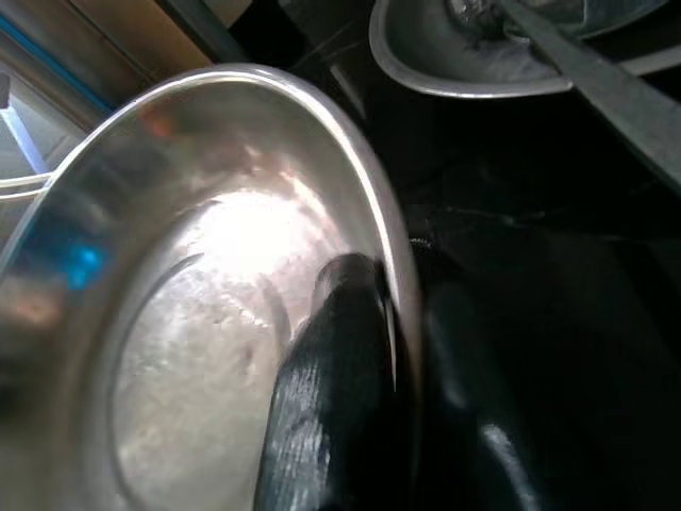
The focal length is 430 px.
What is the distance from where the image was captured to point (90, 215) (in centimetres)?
17.3

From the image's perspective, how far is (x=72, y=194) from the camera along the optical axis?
6.62 inches

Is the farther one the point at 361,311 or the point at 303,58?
the point at 303,58

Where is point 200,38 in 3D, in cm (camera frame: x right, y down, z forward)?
(-7.3, -11.3, 22.6)

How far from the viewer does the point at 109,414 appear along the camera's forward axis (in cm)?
15.7

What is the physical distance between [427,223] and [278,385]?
0.245ft

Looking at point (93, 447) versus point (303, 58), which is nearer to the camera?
point (93, 447)

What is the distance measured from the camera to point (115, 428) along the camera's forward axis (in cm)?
15.2

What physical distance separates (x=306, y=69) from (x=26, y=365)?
0.625 ft

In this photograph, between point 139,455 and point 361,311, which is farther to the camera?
point 139,455

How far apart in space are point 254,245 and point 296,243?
1.8cm

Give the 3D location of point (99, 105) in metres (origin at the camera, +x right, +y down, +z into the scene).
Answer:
(-0.125, -0.076, 0.221)

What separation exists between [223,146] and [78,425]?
0.118 metres

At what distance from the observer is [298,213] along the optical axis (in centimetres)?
13.5

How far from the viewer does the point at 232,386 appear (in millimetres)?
126

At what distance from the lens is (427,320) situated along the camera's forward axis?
67 millimetres

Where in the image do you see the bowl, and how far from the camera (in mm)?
(202, 350), 142 mm

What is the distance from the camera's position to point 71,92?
216 mm
